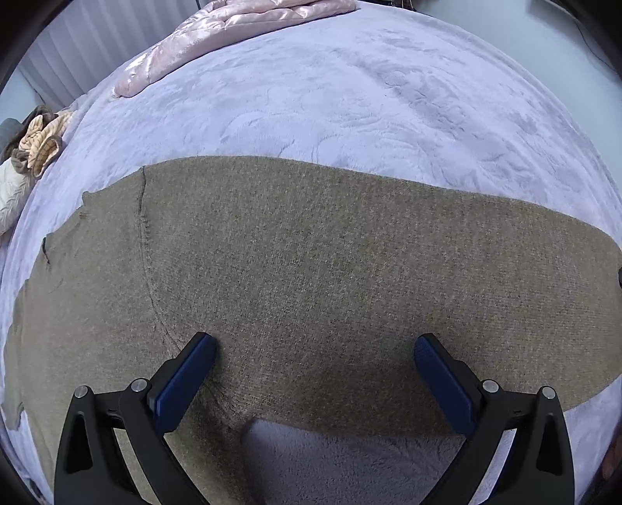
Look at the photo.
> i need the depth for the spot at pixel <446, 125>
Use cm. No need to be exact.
14 cm
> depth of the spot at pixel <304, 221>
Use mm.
122 mm
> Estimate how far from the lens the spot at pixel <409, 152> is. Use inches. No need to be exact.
5 in
